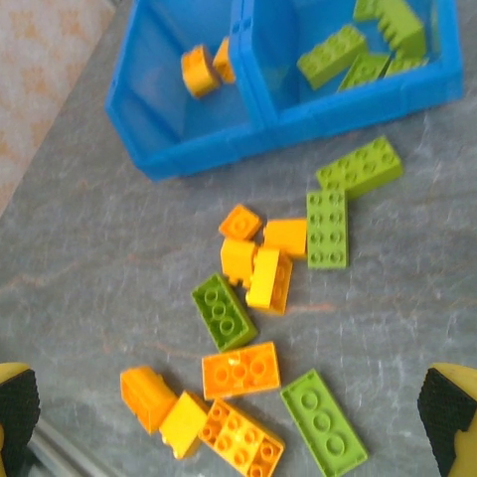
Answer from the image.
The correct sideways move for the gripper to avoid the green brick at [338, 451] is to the left.
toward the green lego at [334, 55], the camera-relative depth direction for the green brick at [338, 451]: farther
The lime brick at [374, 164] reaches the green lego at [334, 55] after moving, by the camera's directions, 14 millimetres to the left, 121 millimetres up and 66 millimetres forward.
